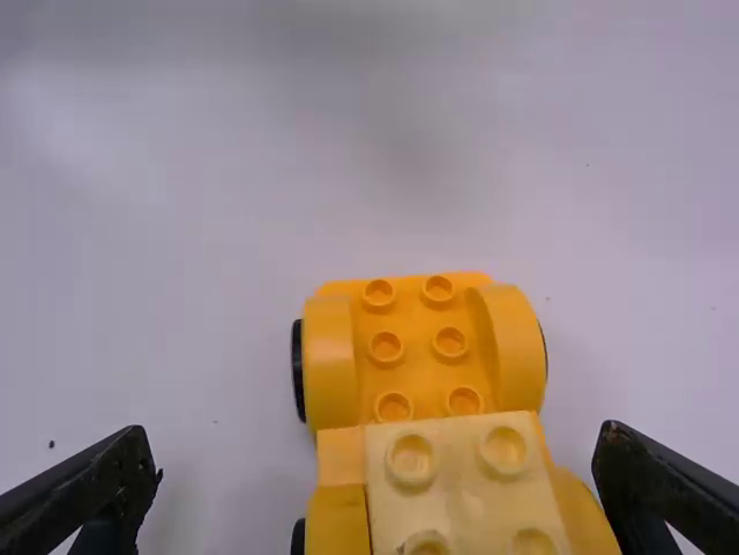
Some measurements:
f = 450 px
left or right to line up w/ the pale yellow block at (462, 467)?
right
